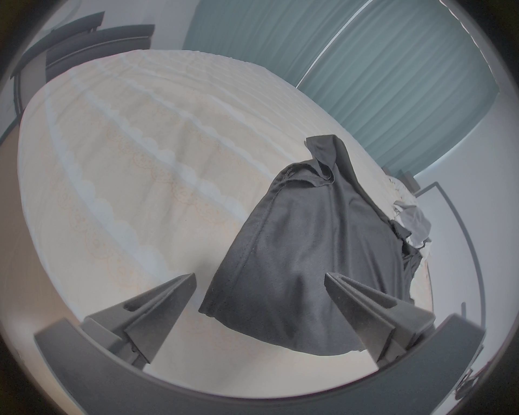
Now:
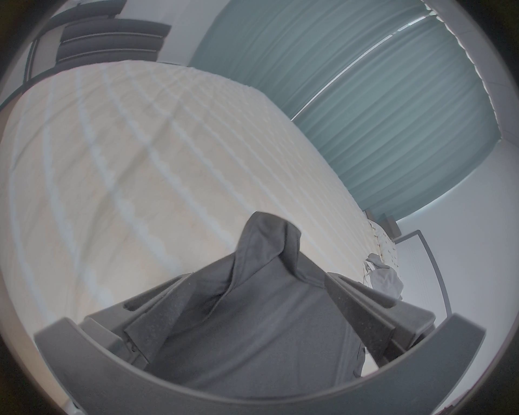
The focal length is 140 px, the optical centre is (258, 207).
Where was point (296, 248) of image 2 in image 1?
[345, 161]
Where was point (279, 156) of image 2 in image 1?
[302, 111]
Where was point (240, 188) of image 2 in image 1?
[286, 126]
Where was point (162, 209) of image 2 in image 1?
[239, 131]
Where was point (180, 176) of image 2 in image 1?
[242, 113]
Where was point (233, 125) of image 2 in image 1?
[258, 87]
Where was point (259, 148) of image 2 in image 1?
[285, 104]
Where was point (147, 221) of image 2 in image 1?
[231, 137]
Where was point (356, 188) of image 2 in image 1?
[370, 147]
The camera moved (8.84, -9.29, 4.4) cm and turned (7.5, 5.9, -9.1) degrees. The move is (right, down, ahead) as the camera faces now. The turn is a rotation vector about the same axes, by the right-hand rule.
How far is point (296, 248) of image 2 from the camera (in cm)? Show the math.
Same point in image 1: (345, 161)
Lens distortion: too large to triangulate
Estimated depth ≈ 20.8 cm
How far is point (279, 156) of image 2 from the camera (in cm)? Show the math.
Same point in image 1: (302, 111)
Lens distortion: too large to triangulate
Estimated depth ≈ 45.3 cm
